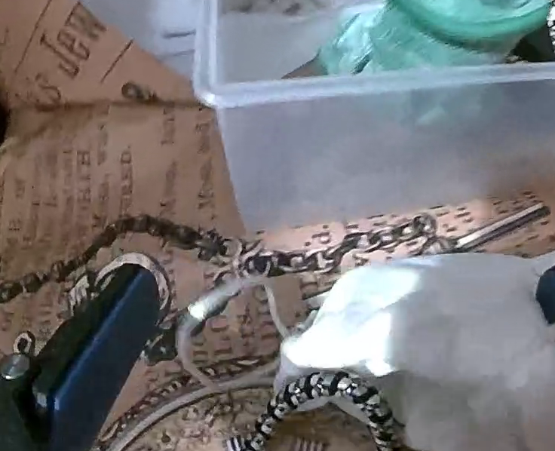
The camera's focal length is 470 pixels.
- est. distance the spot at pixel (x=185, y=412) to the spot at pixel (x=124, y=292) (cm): 5.8
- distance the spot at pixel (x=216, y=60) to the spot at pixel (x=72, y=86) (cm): 11.3
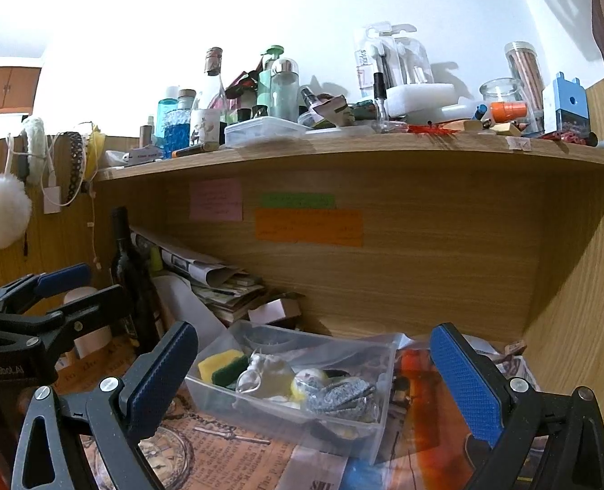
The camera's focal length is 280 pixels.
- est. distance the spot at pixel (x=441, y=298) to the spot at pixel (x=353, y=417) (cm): 27.2
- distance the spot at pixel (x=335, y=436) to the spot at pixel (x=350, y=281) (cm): 28.2
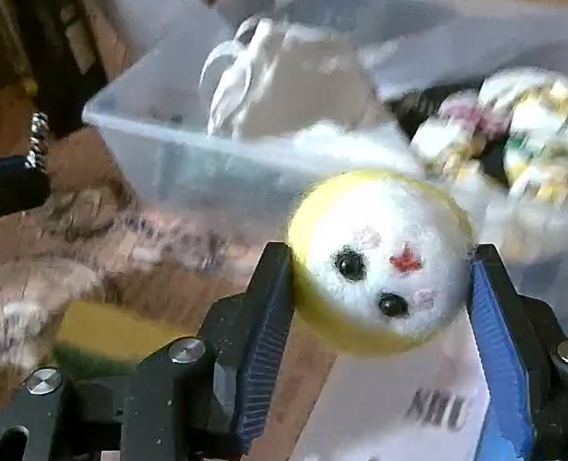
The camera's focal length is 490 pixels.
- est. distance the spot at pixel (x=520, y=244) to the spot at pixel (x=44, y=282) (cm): 24.8
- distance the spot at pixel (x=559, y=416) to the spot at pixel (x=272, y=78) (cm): 18.4
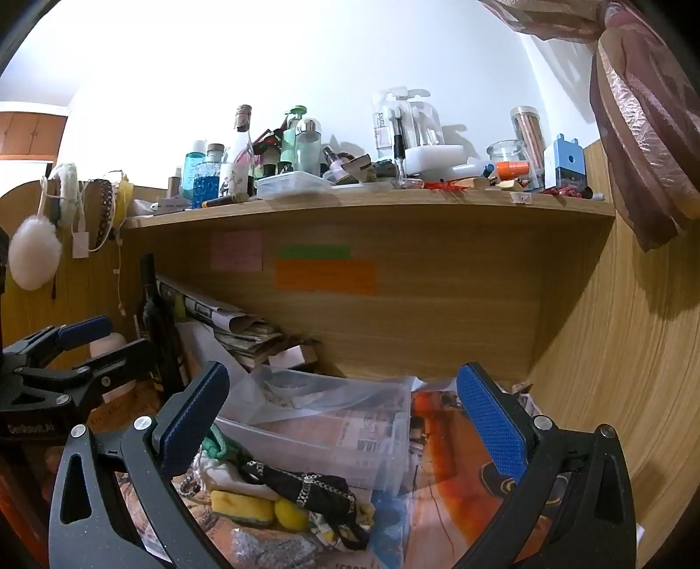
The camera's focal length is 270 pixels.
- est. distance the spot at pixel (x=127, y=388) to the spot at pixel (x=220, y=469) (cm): 31.2
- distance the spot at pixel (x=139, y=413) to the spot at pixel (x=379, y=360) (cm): 48.3
